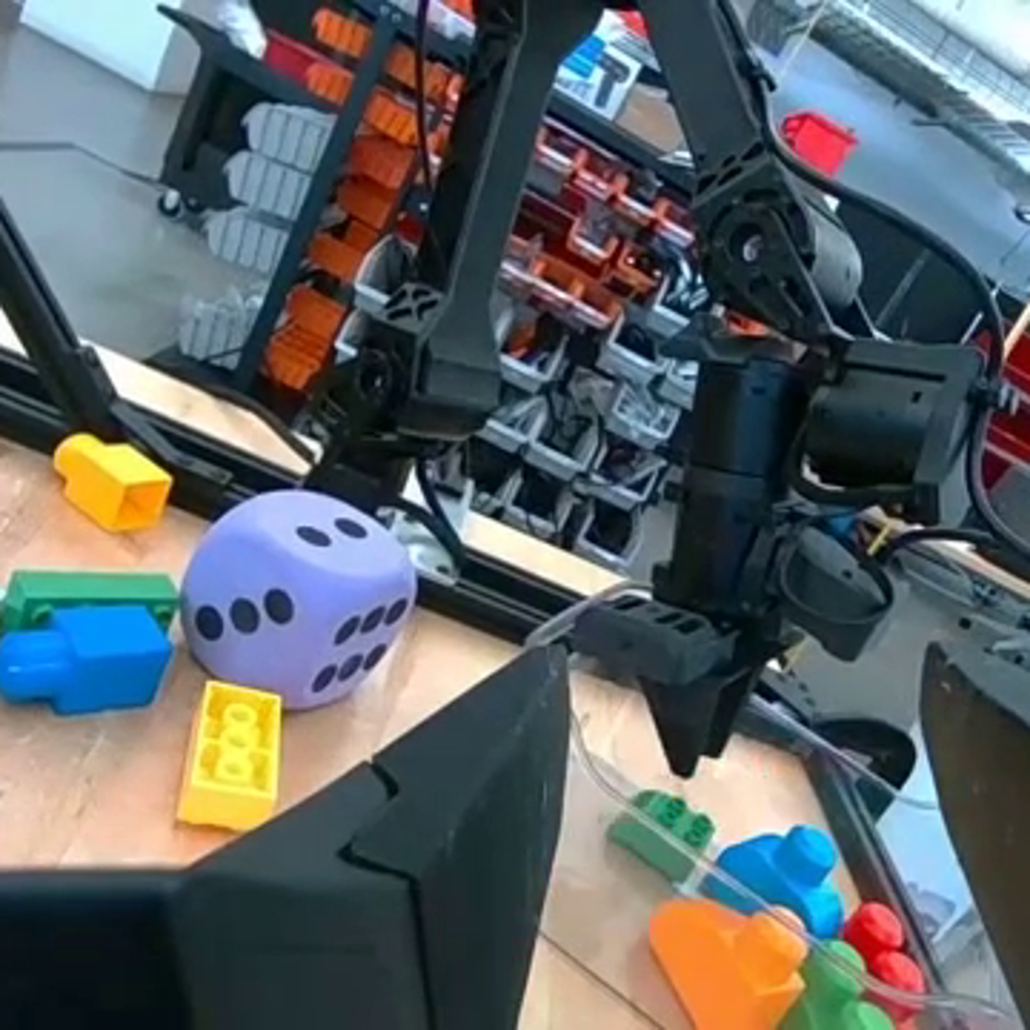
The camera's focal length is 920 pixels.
<question>After the wrist spins the camera half a turn around its viewing axis, where would the yellow brick located at (227, 791) be relative to the green brick located at (41, 590): left or right? Answer in JSON.</question>
<answer>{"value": "left"}</answer>
<question>If the green brick located at (41, 590) is towed to the right on screen, is it being pulled toward the purple die located at (296, 596)? Answer in JSON.</question>
<answer>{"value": "yes"}</answer>
<question>Treating the picture as a map oriented with south at the top, which is further south: the purple die located at (296, 596) or the yellow brick located at (227, 791)? Answer in JSON.</question>
<answer>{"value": "the purple die"}</answer>
